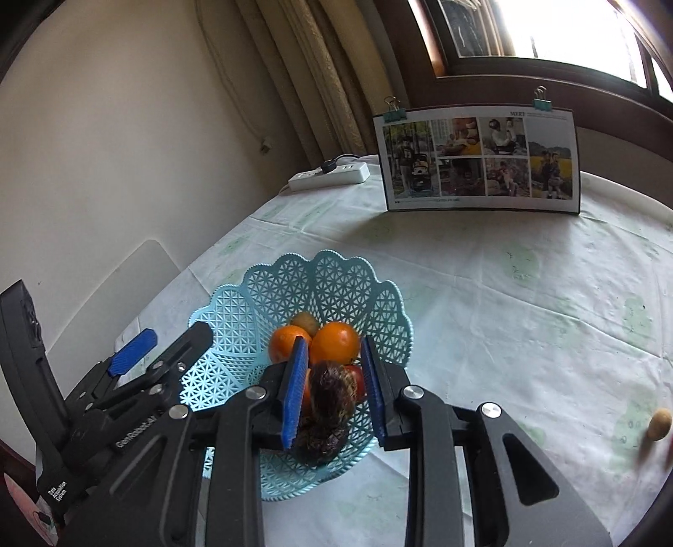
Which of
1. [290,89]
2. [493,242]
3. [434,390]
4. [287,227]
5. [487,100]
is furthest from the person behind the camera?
[290,89]

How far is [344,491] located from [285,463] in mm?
46

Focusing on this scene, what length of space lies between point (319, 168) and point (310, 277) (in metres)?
0.429

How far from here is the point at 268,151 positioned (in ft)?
2.680

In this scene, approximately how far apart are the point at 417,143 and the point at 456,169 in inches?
2.50

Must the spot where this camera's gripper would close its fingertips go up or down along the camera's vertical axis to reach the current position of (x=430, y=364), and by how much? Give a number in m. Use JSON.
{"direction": "down", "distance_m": 0.032}

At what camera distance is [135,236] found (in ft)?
1.992

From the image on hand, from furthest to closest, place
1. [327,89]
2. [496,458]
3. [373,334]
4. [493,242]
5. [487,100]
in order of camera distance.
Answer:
[327,89], [487,100], [493,242], [373,334], [496,458]

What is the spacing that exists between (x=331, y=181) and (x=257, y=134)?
46.9cm

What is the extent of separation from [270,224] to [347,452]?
43.2cm

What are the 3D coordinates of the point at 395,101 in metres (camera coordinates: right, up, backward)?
(0.083, 0.240, -0.287)

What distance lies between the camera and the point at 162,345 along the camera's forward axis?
1.037 feet

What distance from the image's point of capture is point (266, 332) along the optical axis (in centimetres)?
26.0

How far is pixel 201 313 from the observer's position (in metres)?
0.243

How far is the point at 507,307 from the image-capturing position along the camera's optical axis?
19.2 centimetres

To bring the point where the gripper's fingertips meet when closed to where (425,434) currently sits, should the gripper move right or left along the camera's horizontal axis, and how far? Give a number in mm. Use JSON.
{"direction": "right", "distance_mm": 24}

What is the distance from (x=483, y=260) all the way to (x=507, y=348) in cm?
10.8

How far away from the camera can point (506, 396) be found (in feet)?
0.460

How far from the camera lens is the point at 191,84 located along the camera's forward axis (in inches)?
21.74

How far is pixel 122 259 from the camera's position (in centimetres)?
59.4

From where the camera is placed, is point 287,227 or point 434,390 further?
point 287,227

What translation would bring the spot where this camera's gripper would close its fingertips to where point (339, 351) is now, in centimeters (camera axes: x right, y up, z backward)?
(0.3, -1.8, -5.7)

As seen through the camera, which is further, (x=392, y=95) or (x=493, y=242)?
(x=392, y=95)

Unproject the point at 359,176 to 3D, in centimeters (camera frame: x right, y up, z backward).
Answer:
(5.0, 20.0, -48.6)

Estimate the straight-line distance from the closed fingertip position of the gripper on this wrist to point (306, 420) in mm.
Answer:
57

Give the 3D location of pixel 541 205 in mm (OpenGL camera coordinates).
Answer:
(279, 97, -254)

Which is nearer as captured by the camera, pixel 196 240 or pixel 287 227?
pixel 287 227
